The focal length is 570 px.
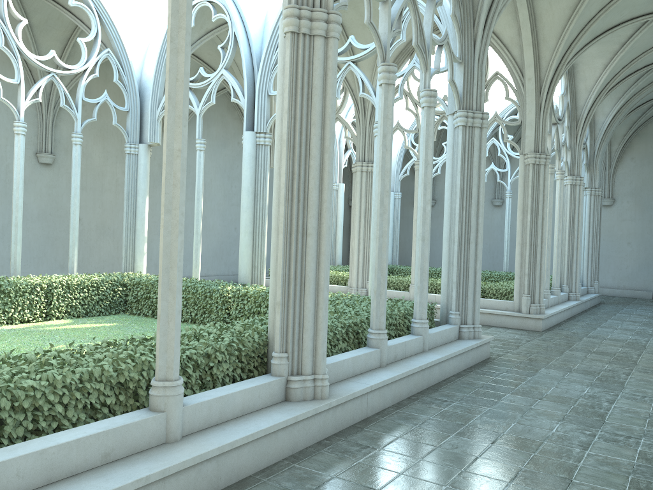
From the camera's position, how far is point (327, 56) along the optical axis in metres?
5.42

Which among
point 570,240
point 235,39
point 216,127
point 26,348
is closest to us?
point 26,348

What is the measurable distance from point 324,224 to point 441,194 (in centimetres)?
2330

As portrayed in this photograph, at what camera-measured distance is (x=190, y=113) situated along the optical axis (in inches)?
800

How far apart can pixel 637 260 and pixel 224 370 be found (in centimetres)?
2263

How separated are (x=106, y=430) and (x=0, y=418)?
25.6 inches

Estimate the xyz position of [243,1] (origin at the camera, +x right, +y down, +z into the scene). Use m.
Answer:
(-1.84, -5.43, 12.62)

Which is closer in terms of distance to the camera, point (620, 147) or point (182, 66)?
point (182, 66)

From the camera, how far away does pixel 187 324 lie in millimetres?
11409

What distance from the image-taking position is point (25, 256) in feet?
52.5

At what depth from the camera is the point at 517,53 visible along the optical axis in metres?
13.0

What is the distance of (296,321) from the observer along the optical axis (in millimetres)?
5366

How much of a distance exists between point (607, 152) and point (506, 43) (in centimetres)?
1289

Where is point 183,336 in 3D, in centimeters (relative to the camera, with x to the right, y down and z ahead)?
(-143, 92, 566)

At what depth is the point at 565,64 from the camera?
1294 centimetres

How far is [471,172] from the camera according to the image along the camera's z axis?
364 inches

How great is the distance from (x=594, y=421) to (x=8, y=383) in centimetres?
572

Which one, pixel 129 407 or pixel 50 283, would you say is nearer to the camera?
pixel 129 407

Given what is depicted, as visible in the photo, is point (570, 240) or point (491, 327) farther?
point (570, 240)

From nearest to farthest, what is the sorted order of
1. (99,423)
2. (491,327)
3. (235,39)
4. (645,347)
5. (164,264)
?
(99,423), (164,264), (645,347), (235,39), (491,327)

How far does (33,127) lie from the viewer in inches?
632

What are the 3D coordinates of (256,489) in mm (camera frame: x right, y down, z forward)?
(-526, 1827, 4225)

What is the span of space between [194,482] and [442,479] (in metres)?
1.96
